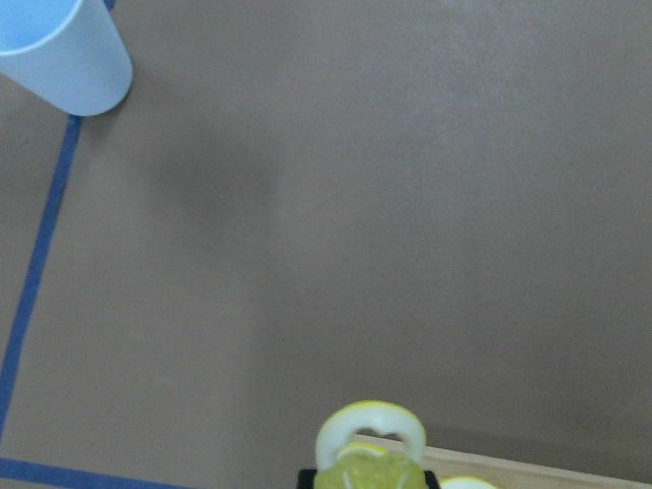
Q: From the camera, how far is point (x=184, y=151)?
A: approx. 30.1 cm
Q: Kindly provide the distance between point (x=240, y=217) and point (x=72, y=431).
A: approx. 15.4 cm
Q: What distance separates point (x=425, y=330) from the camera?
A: approx. 27.4 cm
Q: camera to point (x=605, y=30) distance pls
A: approx. 31.0 cm
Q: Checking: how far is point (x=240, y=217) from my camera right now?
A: approx. 29.1 cm
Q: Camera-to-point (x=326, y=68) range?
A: approx. 31.0 cm
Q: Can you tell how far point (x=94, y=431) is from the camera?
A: approx. 26.5 cm
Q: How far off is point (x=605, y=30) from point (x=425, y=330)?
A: approx. 23.3 cm
